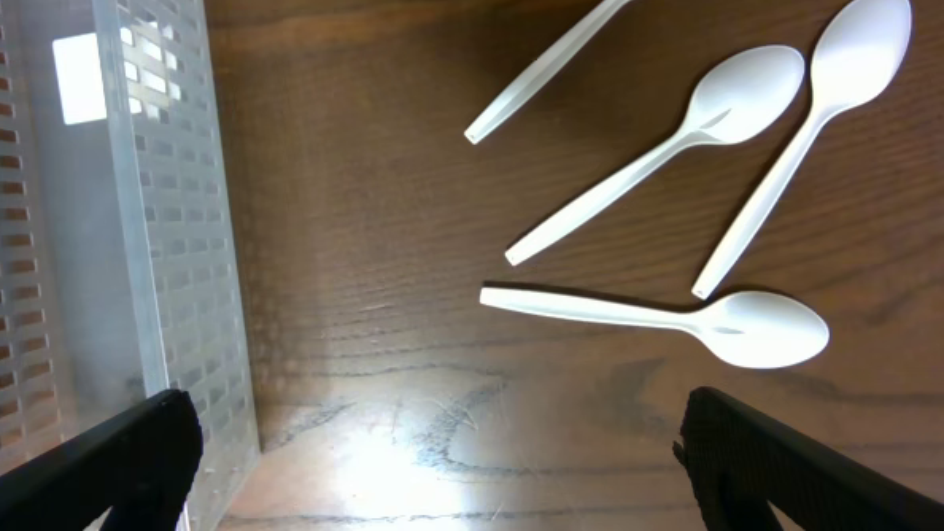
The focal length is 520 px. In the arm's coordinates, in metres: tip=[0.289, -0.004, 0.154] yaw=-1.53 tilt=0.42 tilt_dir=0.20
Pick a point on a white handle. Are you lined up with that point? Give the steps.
White handle: at (765, 196)
Spot straight below the gripper: (456, 308)
Error right in the picture ~ 0.146 m
Error up in the picture ~ 0.056 m
Picture right, in the arm's axes = (cos(yaw), sin(yaw)) = (cos(-1.53), sin(-1.53)) = (0.041, -0.999)
Picture up, in the arm's axes = (-sin(yaw), cos(yaw)) = (0.999, 0.041)
Move = error right * picture right + error up * picture up = 0.146 * (0.041, -0.999) + 0.056 * (0.999, 0.041) = (0.062, -0.144) m
Target = tip + move = (0.289, -0.004) + (0.062, -0.144) = (0.351, -0.148) m
Distance to move = sqrt(0.062**2 + (-0.144)**2) = 0.157 m
Lined up (within 0.02 m)? 0.157 >= 0.02, so no
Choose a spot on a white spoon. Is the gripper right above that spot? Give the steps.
White spoon: at (865, 40)
Spot straight below the gripper: (456, 308)
Error right in the picture ~ 0.188 m
Error up in the picture ~ 0.127 m
Picture right, in the arm's axes = (cos(yaw), sin(yaw)) = (cos(-1.53), sin(-1.53)) = (0.041, -0.999)
Picture up, in the arm's axes = (-sin(yaw), cos(yaw)) = (0.999, 0.041)
Move = error right * picture right + error up * picture up = 0.188 * (0.041, -0.999) + 0.127 * (0.999, 0.041) = (0.135, -0.183) m
Target = tip + move = (0.289, -0.004) + (0.135, -0.183) = (0.424, -0.187) m
Distance to move = sqrt(0.135**2 + (-0.183)**2) = 0.227 m
Lined up (within 0.02 m)? 0.227 >= 0.02, so no
